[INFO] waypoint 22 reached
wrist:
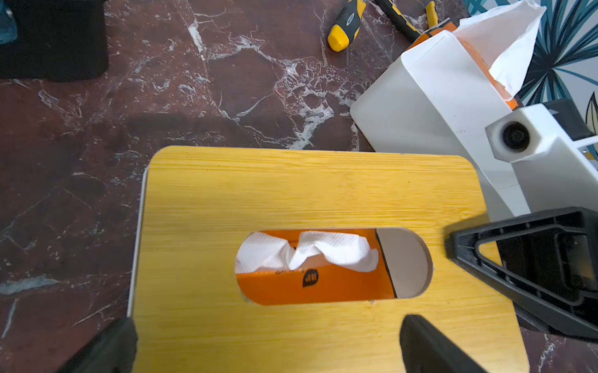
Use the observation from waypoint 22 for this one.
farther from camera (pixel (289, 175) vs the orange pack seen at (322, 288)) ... The orange pack seen at (322, 288).
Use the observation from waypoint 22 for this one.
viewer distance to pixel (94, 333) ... 0.19 m.
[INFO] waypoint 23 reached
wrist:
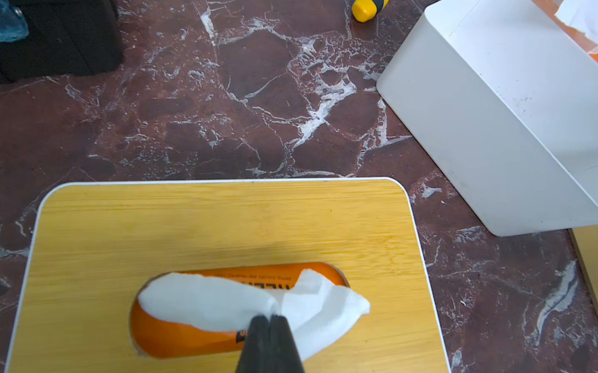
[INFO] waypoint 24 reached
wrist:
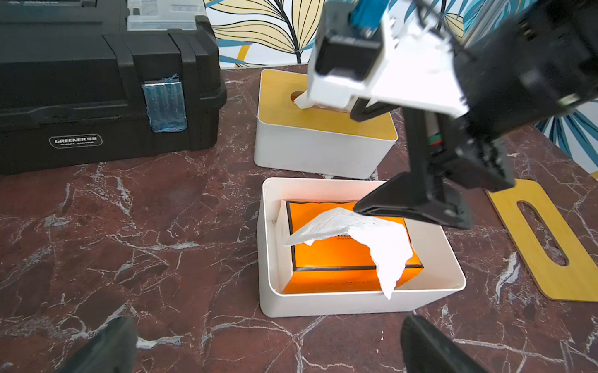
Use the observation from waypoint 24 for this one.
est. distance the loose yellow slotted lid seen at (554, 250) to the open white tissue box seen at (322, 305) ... 0.43 m.
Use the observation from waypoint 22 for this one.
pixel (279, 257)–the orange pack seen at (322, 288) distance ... 0.03 m.
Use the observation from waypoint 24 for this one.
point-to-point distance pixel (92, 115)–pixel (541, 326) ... 0.64 m.
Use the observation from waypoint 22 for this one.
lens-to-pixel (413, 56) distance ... 0.31 m.
